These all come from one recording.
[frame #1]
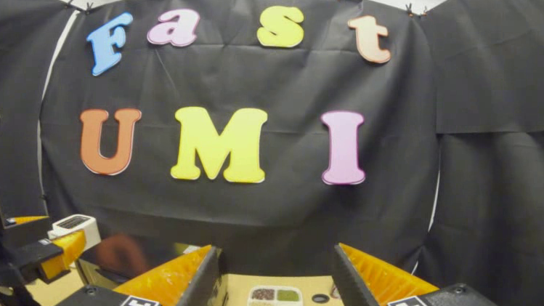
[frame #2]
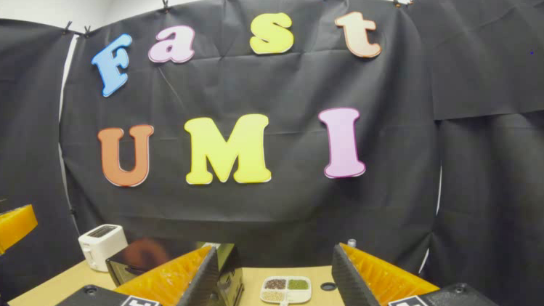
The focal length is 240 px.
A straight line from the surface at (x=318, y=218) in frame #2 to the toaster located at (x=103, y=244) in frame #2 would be 84.0 centimetres long.
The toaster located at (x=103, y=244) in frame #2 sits 63.3 centimetres from the camera.
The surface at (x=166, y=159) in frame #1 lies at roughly 77.8 centimetres from the camera.
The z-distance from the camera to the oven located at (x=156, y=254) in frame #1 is 46.0 centimetres.
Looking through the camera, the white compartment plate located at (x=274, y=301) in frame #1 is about 53.1 centimetres away.
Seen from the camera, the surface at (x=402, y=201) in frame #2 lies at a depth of 81.0 centimetres.
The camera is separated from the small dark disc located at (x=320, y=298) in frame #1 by 55.5 centimetres.
